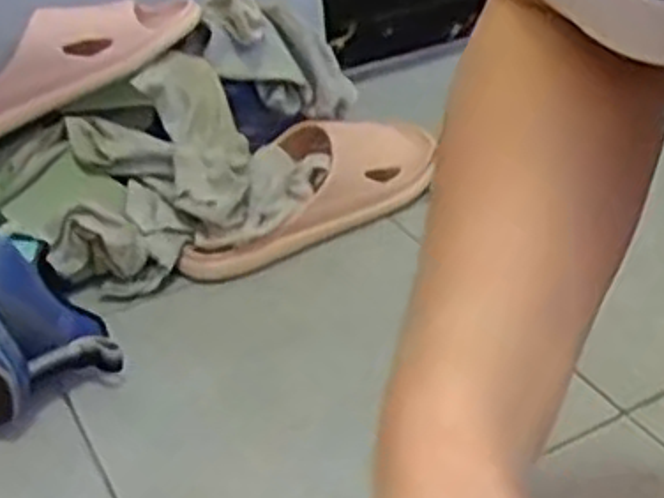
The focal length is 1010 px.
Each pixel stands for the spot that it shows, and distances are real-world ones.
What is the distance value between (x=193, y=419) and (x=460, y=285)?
408 mm

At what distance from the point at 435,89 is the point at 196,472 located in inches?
23.37

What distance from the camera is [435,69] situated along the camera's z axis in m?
1.09

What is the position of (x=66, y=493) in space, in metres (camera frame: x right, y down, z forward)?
(-0.162, 0.149, 0.623)

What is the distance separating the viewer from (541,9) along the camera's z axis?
0.35 m

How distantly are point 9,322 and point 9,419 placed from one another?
2.50 inches

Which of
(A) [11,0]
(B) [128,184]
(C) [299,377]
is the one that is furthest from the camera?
(A) [11,0]

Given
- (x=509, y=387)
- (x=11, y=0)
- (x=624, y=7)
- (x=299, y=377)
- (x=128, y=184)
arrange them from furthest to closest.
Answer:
1. (x=11, y=0)
2. (x=128, y=184)
3. (x=299, y=377)
4. (x=624, y=7)
5. (x=509, y=387)

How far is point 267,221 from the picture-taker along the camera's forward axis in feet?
2.65

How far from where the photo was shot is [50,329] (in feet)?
2.19

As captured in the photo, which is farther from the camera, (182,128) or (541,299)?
(182,128)

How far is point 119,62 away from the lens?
0.82 metres

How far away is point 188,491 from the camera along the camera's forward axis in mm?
610

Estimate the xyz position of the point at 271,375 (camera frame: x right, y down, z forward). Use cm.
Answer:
(-4.3, 8.9, 71.7)

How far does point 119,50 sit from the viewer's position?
0.82m

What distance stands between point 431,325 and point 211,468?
0.36 m

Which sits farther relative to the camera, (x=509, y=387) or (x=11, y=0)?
(x=11, y=0)

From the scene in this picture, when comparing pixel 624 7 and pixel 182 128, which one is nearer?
pixel 624 7

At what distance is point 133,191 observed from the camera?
0.81 m

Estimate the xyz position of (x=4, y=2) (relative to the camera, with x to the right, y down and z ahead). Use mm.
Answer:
(-294, -221, 917)

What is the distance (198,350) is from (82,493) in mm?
152

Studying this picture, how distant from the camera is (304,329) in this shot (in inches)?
29.60

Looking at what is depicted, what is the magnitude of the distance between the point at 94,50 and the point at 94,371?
0.28m
